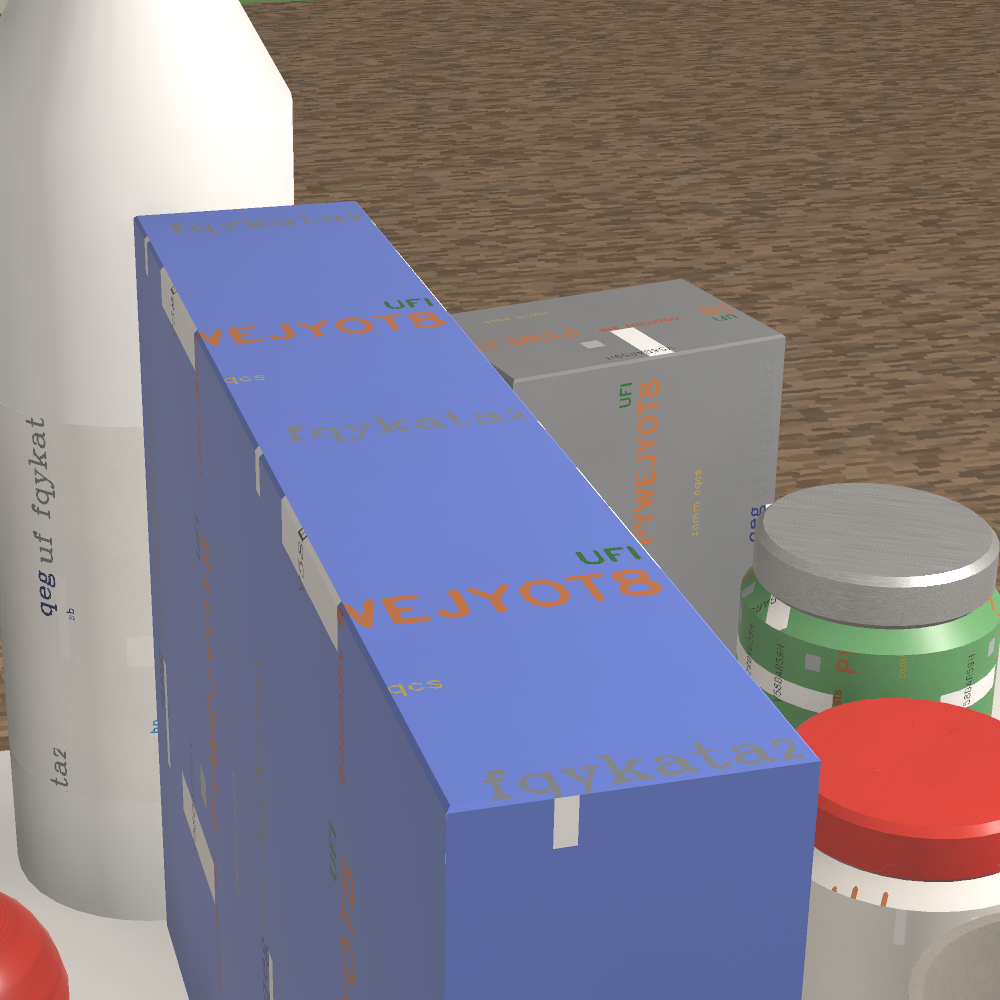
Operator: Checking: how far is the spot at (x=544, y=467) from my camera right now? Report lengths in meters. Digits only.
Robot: 0.454
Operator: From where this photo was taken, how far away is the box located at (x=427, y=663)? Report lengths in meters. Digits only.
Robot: 0.379
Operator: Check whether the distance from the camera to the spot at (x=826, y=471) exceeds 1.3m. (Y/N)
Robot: Y
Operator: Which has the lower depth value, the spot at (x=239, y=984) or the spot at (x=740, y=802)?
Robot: spot at (x=740, y=802)
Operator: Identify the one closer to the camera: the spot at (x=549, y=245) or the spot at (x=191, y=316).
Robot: spot at (x=191, y=316)
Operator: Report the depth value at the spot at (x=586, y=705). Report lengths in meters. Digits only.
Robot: 0.367
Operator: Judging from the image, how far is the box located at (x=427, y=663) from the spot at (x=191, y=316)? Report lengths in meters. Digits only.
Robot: 0.175
